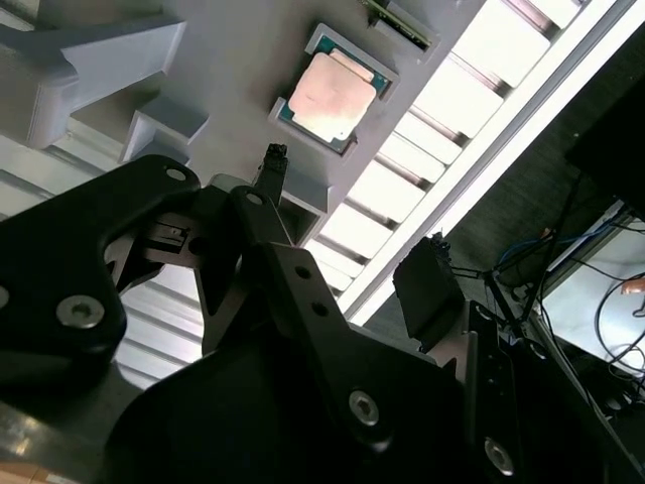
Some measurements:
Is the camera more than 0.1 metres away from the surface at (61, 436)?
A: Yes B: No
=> B
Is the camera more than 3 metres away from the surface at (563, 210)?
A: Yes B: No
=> B
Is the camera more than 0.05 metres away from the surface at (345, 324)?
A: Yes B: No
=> A
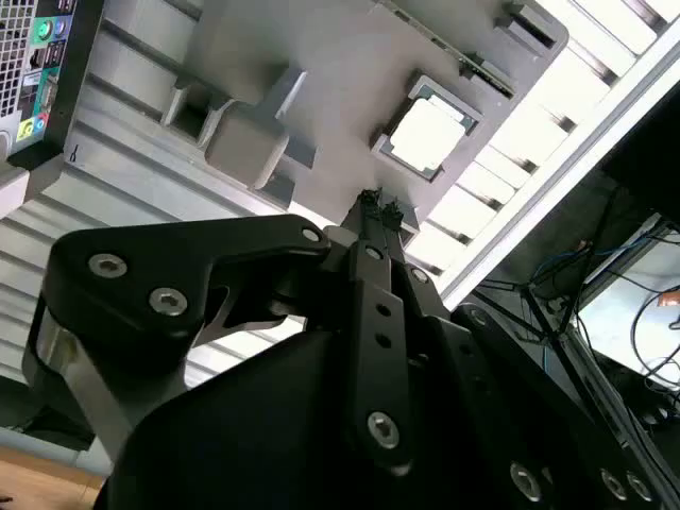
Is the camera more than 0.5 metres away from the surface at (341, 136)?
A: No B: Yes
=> A
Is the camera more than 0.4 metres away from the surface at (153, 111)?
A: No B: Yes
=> A
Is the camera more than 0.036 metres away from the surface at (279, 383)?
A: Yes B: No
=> A
